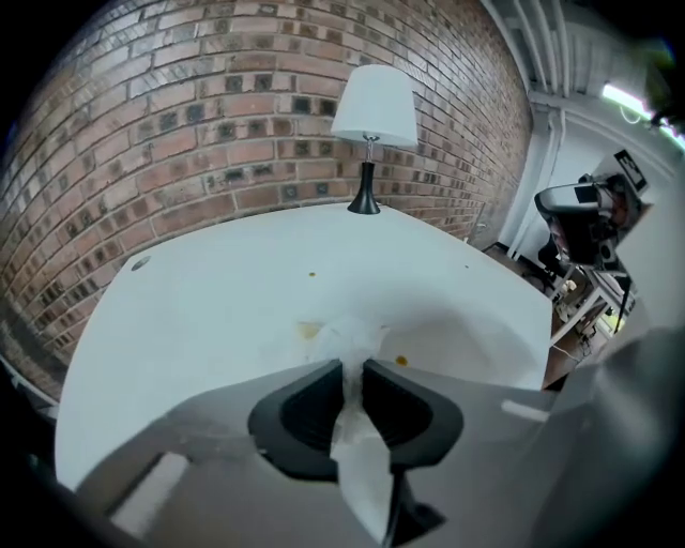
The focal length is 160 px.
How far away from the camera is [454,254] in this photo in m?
0.283

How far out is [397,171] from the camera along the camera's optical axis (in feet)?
1.824

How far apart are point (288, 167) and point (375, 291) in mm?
418

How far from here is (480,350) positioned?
0.426ft

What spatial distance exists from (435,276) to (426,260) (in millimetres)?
44

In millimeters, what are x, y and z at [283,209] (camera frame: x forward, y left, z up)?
(438, 191, 206)

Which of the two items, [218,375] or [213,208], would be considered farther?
[213,208]

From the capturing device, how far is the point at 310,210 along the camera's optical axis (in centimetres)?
43.3

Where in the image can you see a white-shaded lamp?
(370,112)

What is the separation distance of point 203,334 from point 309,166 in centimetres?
47.0

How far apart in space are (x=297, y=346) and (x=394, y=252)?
21.1 cm

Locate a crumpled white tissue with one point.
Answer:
[350,340]

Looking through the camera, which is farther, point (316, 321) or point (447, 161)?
point (447, 161)

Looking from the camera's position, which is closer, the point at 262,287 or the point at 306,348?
the point at 306,348

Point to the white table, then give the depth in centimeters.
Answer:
[213,311], 15.0 centimeters

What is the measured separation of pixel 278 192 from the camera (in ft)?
1.323

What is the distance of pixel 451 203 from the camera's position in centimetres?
86.3

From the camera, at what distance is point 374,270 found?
22.4 cm

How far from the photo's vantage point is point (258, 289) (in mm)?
183

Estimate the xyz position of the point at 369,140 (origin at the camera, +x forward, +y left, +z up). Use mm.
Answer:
(335, -56, 350)
